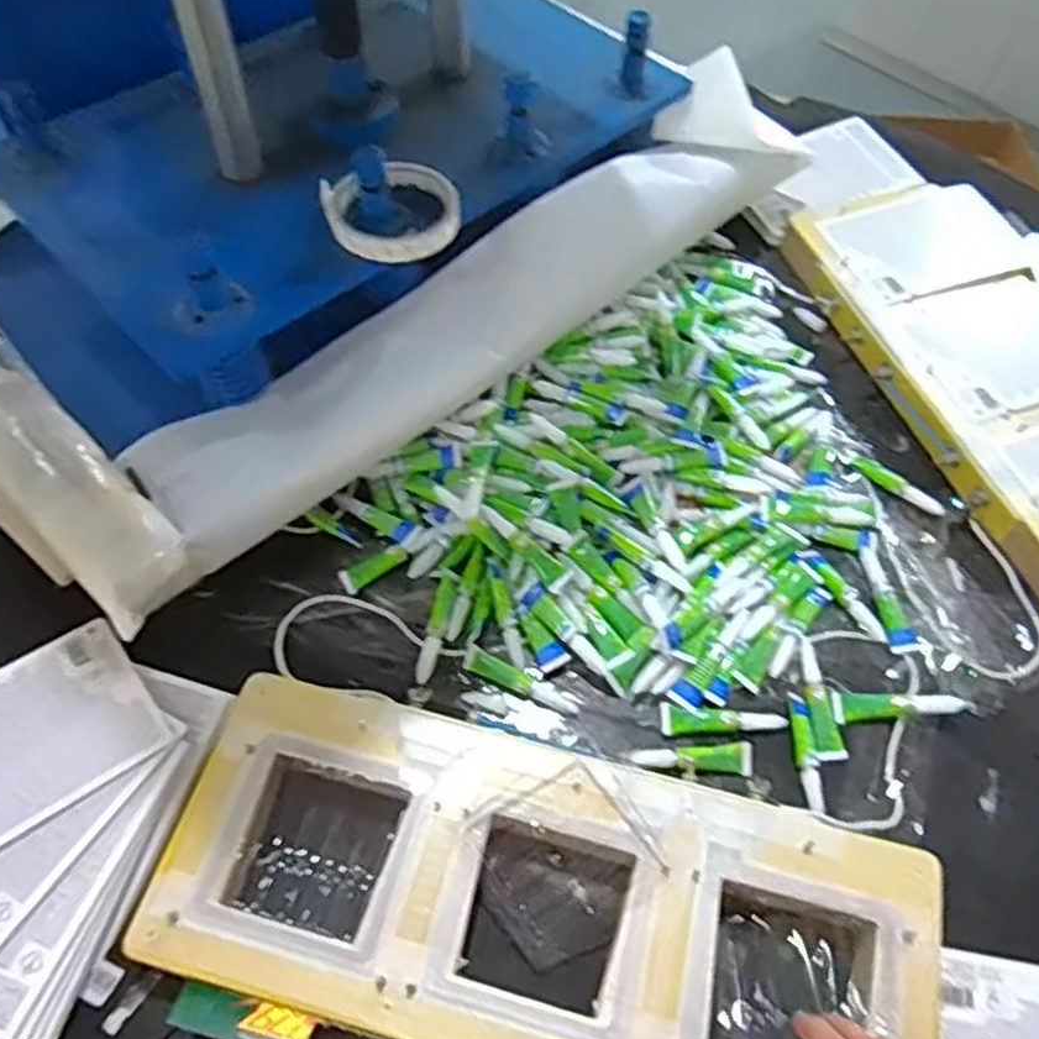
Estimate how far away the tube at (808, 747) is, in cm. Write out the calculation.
Edge pixels: (793, 694), (817, 814)
True size ≈ 8.0 cm
Size in pixels = √((817 − 793)² + (814 − 694)²) = 122 px
Focal length ≈ 860 px
Distance = focal length × true size / size in pixels = 860 × 8.0 / 122 = 56.4 cm
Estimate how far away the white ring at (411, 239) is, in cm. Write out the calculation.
Edge pixels: (322, 212), (461, 212)
True size ≈ 9.8 cm
Size in pixels = 461 − 322 = 139 px
Distance = focal length × true size / size in pixels = 860 × 9.8 / 139 = 60.6 cm
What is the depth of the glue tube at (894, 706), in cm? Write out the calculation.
Edge pixels: (834, 708), (972, 708)
True size ≈ 9.3 cm
Size in pixels = 972 − 834 = 138 px
Distance = focal length × true size / size in pixels = 860 × 9.3 / 138 = 58.0 cm
